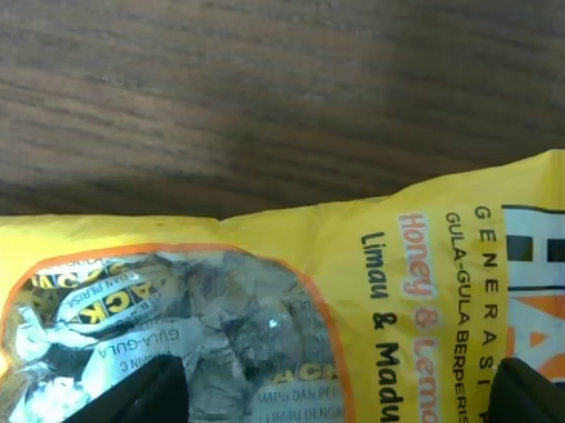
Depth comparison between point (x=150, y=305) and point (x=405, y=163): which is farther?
point (x=405, y=163)
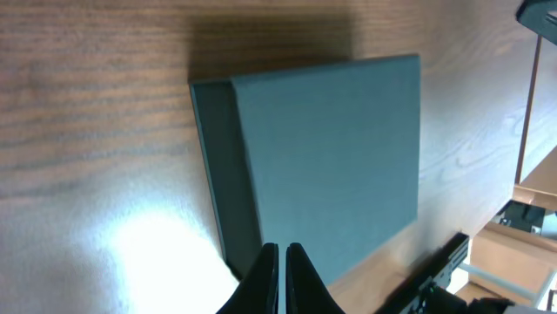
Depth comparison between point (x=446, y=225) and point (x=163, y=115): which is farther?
point (x=446, y=225)
